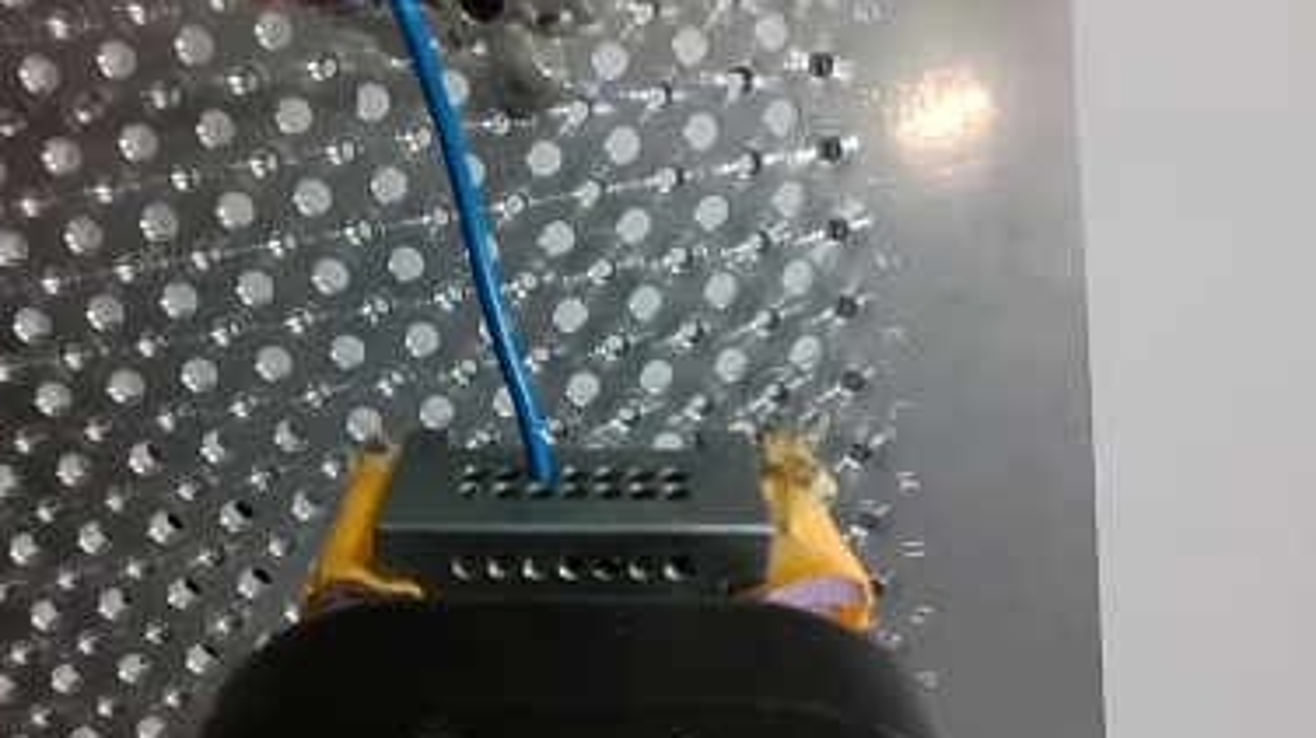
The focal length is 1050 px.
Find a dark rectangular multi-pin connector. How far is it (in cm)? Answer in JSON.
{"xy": [649, 526], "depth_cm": 10.9}
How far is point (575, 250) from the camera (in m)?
0.289
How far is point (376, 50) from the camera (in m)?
0.269
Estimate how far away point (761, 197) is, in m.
0.294
